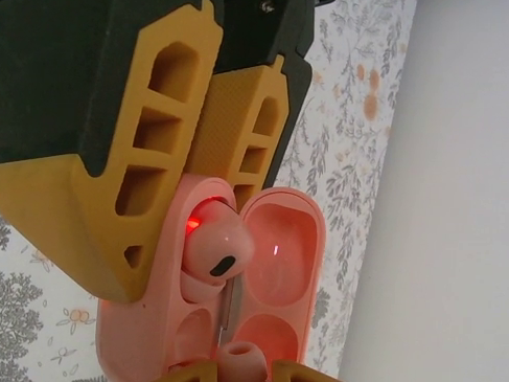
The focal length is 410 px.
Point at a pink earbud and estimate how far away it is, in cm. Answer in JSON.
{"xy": [218, 241], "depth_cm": 8.8}
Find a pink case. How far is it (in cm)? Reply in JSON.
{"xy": [161, 332], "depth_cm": 9.1}
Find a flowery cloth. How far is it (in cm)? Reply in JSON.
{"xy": [3, 363], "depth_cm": 31.4}
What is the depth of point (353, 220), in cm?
63.0
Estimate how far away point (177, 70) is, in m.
0.082
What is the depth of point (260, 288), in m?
0.105
